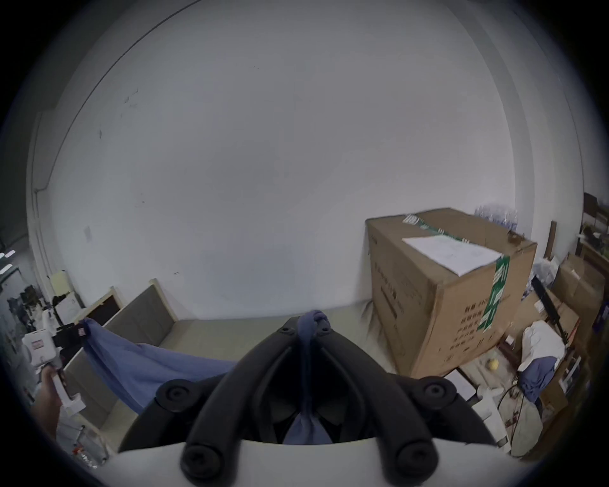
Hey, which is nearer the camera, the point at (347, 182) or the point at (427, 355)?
point at (427, 355)
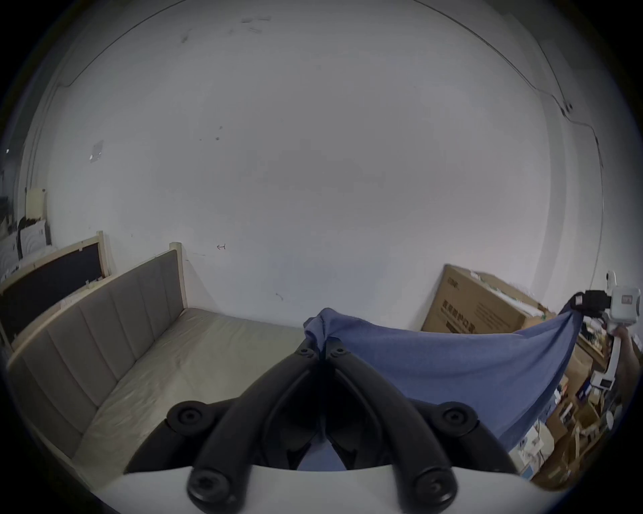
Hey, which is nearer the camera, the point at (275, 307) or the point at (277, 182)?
point at (277, 182)
